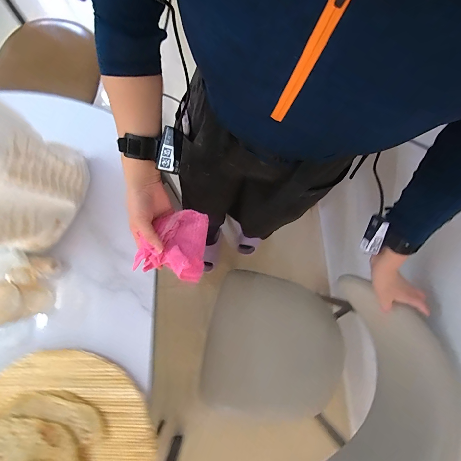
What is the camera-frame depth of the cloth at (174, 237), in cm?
45.9
